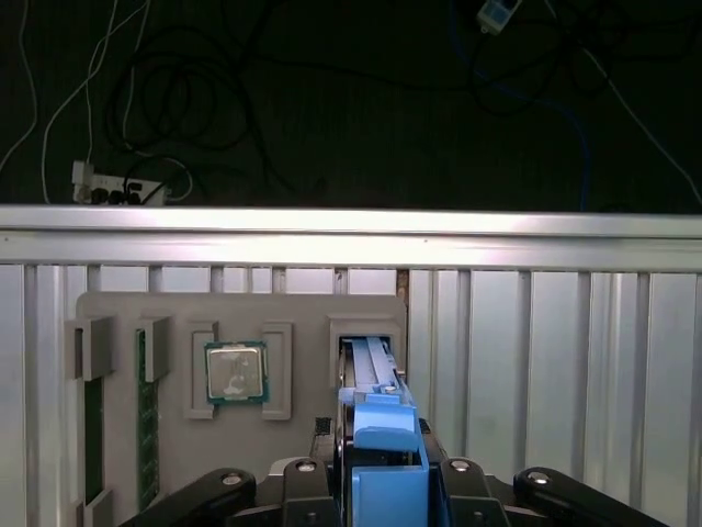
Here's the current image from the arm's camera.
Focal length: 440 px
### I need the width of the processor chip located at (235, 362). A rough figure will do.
Close to 4 cm.

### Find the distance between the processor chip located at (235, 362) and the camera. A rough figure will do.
Looks like 26 cm.

